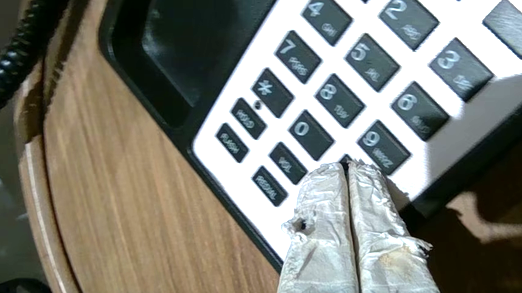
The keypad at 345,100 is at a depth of 114 mm.
